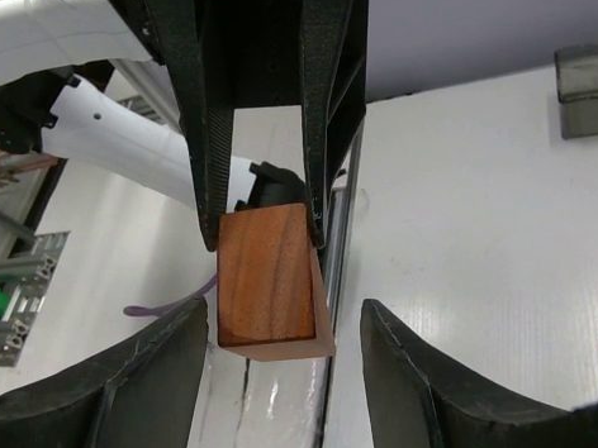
Weighing the spot at (352,334) against the spot at (36,22) for camera distance, the nearer is the spot at (36,22).
As the crow flies, the spot at (174,272) to the spot at (352,334) is 294 mm.
The z-distance from the camera to the spot at (174,272) is 708 mm.
Straight-line distance, the spot at (36,22) to the spot at (474,275): 445 mm.
The image puts the spot at (365,416) at a depth of 488 mm.
The spot at (442,337) appears at a camera distance of 499 mm.
Measured from the camera, the spot at (276,257) is 148 mm away.
Looking through the camera, the spot at (474,275) is about 520 mm away.
